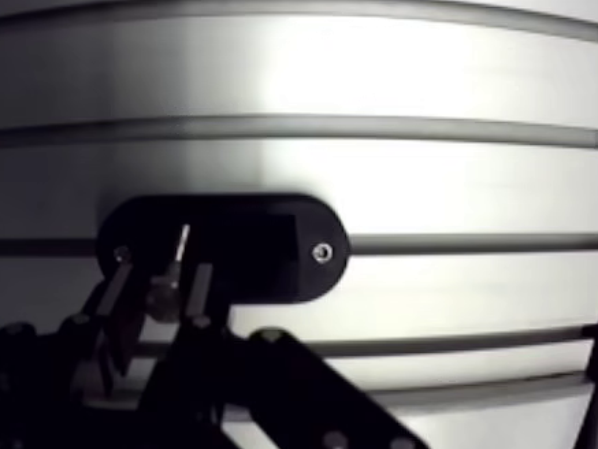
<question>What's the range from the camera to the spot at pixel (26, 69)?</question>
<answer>The camera is 191 mm from the spot at pixel (26, 69).</answer>
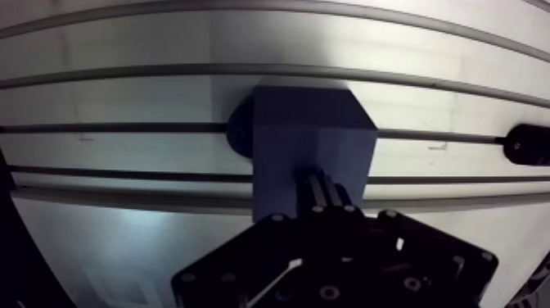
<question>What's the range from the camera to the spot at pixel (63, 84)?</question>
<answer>The camera is 229 mm from the spot at pixel (63, 84).</answer>
